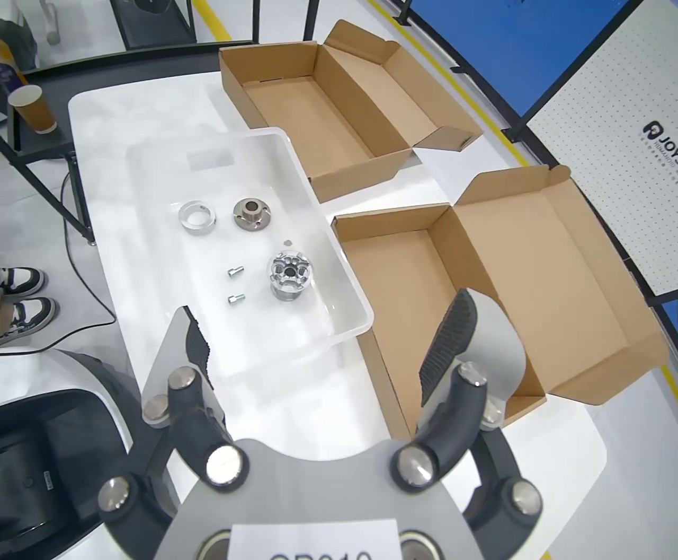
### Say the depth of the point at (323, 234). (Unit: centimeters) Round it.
31cm.

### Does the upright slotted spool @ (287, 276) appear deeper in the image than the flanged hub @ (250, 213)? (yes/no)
No.

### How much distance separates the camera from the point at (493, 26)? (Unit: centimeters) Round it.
174cm.

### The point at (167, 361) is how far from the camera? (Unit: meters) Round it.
0.09m.

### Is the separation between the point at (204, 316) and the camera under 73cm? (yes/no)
Yes.

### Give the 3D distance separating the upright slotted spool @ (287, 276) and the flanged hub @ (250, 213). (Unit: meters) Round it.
0.13m.

